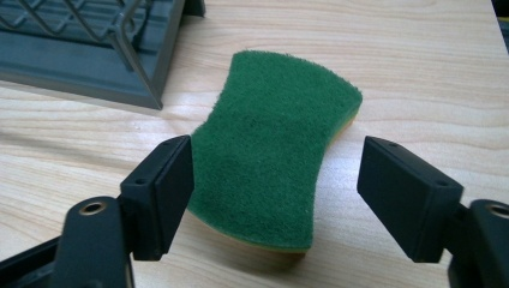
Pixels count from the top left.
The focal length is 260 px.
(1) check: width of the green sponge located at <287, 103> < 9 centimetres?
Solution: yes
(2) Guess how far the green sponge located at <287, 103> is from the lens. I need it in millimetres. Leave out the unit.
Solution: 132
